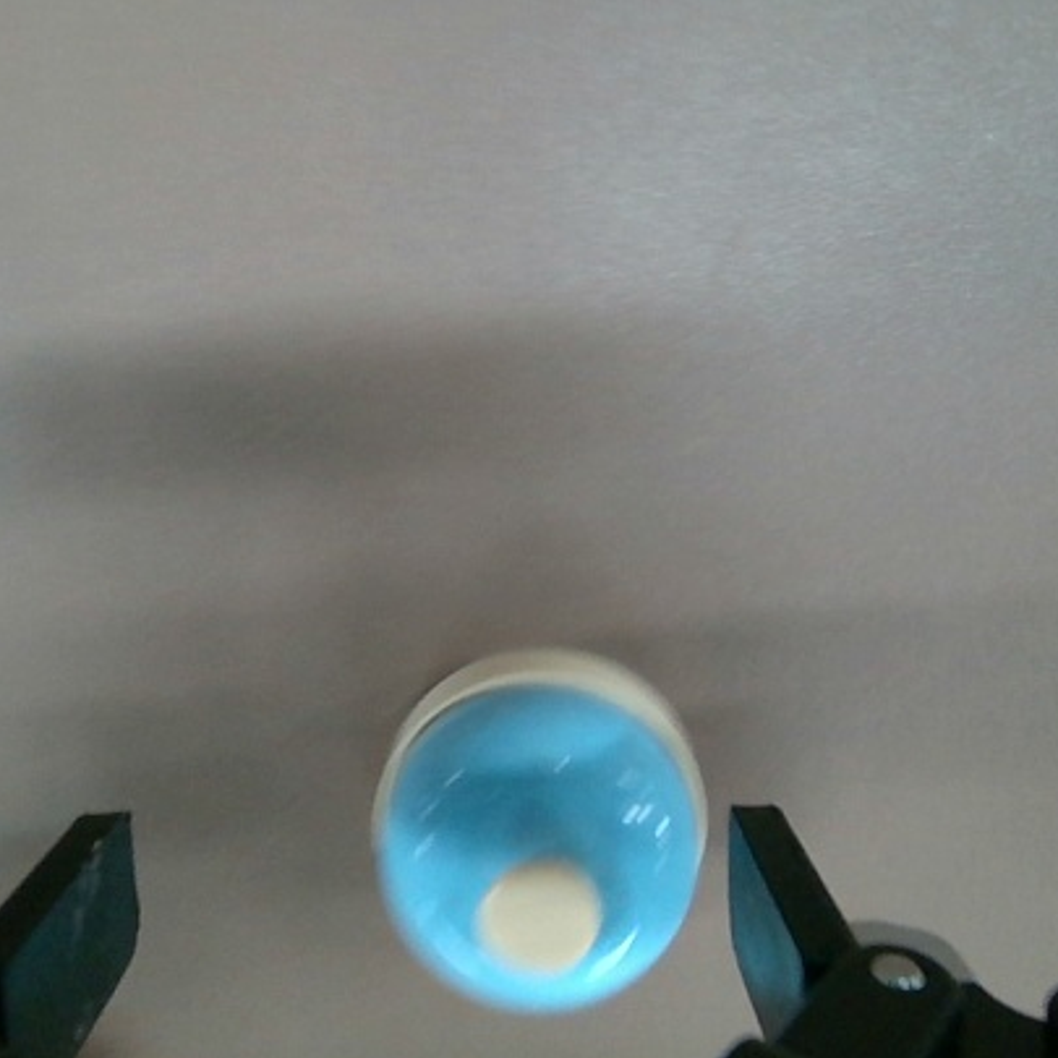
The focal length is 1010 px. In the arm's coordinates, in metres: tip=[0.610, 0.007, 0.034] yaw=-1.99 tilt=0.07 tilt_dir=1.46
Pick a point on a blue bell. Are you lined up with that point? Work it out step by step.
Blue bell: pixel (542, 834)
Going straight down, the gripper lands at: (438, 794)
Error right in the image ≈ 0.018 m
Error up in the image ≈ -0.005 m
Image right, in the arm's axes = (cos(yaw), sin(yaw)) = (cos(-1.99), sin(-1.99)) = (-0.407, -0.913)
Image up, in the arm's axes = (-sin(yaw), cos(yaw)) = (0.913, -0.407)
Move = error right × image right + error up × image up = 0.018 × (-0.407, -0.913) + (-0.005) × (0.913, -0.407) = (-0.012, -0.014) m
New position = tip + move = (0.610, 0.007) + (-0.012, -0.014) = (0.598, -0.007) m
Length of the move = √((-0.012)² + (-0.014)²) = 0.018 m
Lined up (within 0.02 m)? 0.018 < 0.02, so yes
